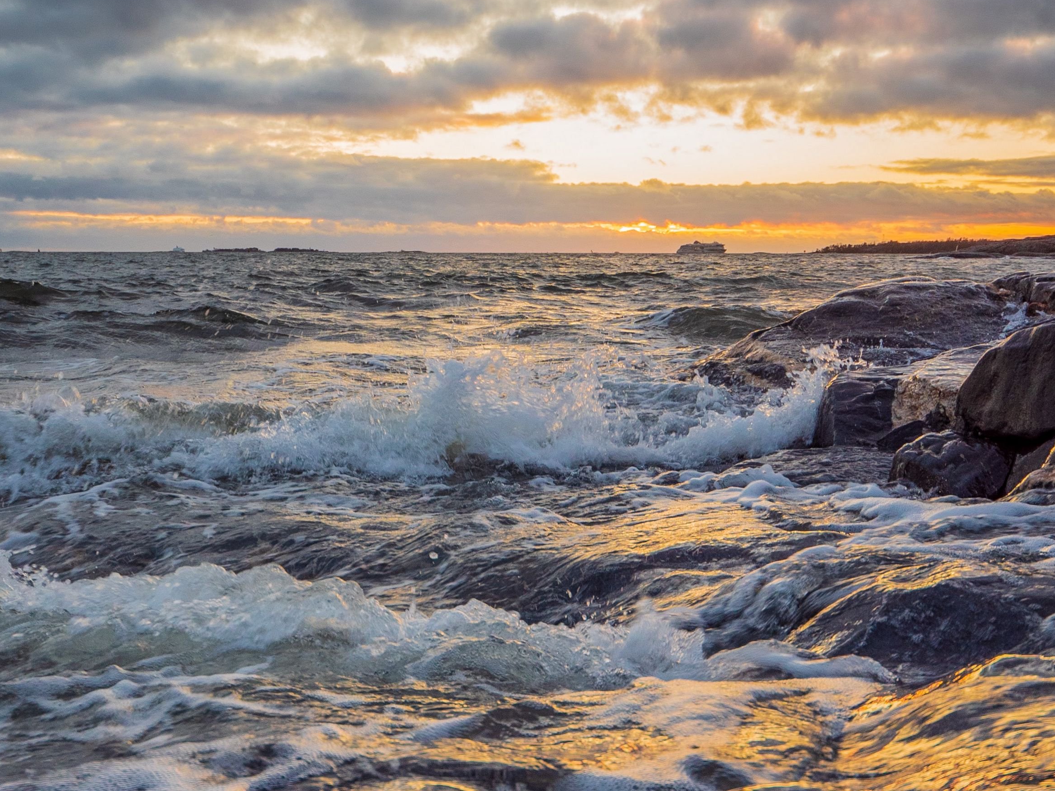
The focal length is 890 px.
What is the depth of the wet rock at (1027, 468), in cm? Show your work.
Edges: (1006, 481), (1054, 439)
Actual span ≈ 36.3 cm
Apparent span = √((1054 − 1006)² + (481 − 439)²) = 64 px
Distance = focal length × actual span ÷ apparent span = 890 × 36.3 ÷ 64 = 504.8 cm
